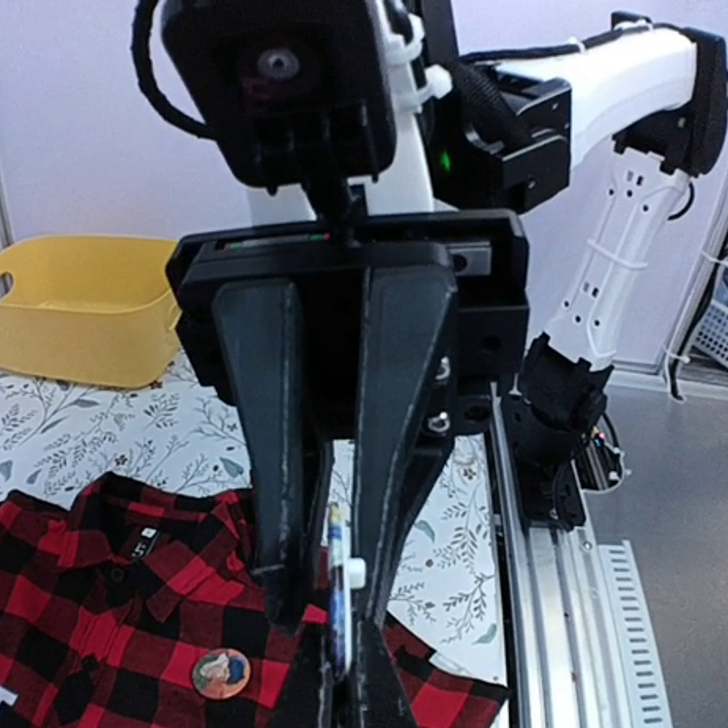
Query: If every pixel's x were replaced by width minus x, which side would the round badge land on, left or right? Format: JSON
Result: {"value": "right"}
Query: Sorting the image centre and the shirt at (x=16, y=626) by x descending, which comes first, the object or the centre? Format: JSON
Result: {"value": "the centre"}
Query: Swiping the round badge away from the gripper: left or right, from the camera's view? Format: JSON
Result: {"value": "left"}
